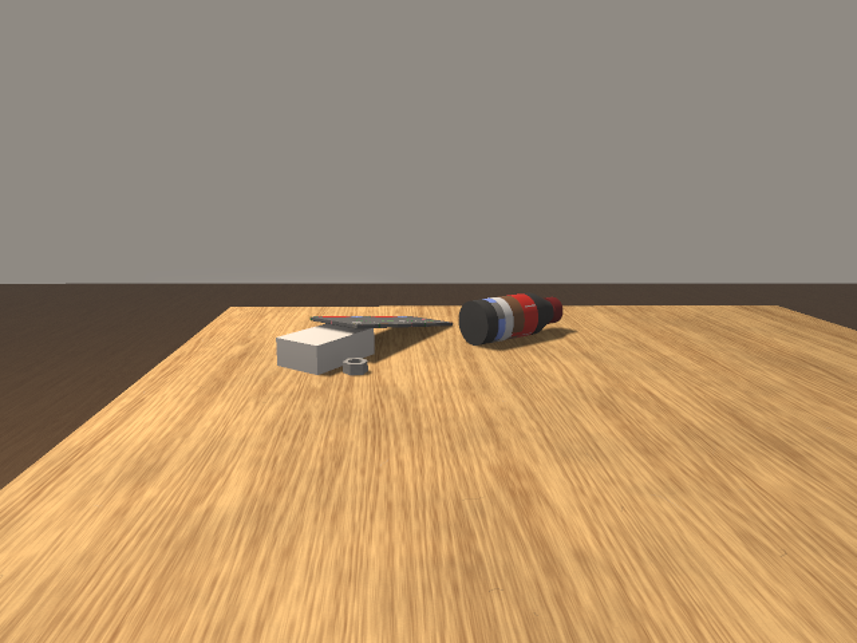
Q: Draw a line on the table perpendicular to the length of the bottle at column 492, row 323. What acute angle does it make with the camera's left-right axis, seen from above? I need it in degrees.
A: 54 degrees
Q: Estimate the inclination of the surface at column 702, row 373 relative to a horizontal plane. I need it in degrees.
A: 0 degrees
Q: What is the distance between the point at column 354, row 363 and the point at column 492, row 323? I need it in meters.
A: 0.156 meters
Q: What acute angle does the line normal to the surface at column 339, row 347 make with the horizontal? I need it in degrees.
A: 1 degree
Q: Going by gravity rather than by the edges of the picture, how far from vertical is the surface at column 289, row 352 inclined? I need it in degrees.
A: 0 degrees
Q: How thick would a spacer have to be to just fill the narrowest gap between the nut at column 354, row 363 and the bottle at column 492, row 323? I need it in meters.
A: 0.134 meters
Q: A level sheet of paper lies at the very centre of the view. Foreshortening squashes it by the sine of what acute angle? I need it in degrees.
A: 13 degrees
